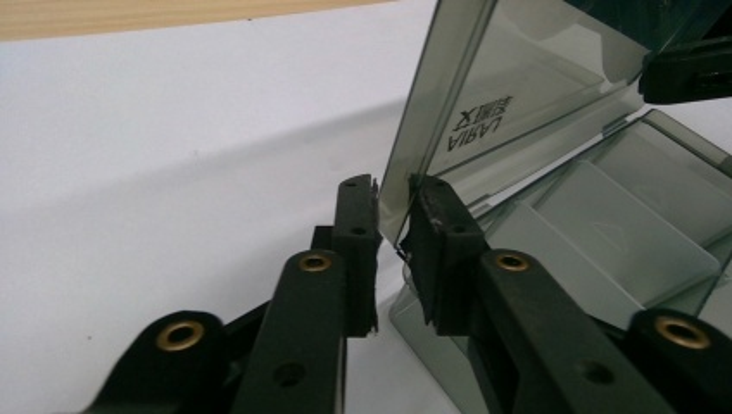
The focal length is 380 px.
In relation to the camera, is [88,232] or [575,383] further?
[88,232]

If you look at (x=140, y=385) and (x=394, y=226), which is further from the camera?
(x=394, y=226)

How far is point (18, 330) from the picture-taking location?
11.2cm

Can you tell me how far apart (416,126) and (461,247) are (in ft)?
0.112

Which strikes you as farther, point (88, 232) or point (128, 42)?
point (128, 42)

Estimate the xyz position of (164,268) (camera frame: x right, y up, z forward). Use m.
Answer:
(-0.072, -0.022, 0.134)

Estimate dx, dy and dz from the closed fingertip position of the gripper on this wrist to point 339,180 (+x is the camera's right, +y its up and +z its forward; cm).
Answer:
(-2.2, 2.0, 6.6)

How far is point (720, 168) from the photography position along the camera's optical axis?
0.645 ft

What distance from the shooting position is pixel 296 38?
0.254 metres

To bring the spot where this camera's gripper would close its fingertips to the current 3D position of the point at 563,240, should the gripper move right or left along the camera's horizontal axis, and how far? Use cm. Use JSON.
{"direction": "right", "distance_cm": 5.5}

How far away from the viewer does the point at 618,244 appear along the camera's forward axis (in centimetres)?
15.8

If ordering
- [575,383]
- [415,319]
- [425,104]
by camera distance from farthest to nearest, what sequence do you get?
1. [415,319]
2. [425,104]
3. [575,383]

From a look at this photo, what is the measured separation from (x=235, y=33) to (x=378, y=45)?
0.099 meters

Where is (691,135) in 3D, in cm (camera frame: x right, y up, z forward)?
(17.8, 3.9, 20.3)

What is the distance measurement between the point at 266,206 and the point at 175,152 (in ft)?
0.166

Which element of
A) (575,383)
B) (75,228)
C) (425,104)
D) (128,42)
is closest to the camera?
(575,383)

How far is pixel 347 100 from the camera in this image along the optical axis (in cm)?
22.1

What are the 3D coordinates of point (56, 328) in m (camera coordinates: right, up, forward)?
(-0.095, -0.037, 0.114)

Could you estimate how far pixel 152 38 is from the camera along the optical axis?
22.0cm

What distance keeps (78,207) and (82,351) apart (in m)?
0.057

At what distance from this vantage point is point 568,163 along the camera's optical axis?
0.516ft

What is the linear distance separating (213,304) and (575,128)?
0.190 metres

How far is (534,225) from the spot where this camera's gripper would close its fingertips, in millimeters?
51

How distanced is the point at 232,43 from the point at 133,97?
7.5cm

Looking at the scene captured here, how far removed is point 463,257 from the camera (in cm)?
7.9

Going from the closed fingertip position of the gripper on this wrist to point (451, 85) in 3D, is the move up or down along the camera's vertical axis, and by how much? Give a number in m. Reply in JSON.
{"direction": "up", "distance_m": 0.036}

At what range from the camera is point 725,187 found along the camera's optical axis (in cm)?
19.1
